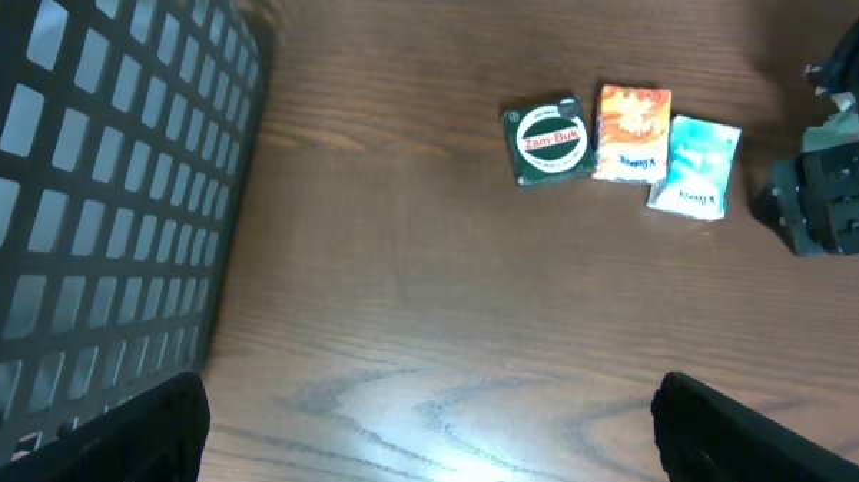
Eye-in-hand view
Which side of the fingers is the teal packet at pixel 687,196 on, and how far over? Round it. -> 8 inches right
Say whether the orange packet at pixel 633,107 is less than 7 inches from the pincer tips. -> nope
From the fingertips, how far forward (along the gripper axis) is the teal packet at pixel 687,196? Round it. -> about 11 inches
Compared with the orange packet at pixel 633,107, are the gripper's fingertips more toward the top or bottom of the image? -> bottom
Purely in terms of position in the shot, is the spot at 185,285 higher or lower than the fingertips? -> higher
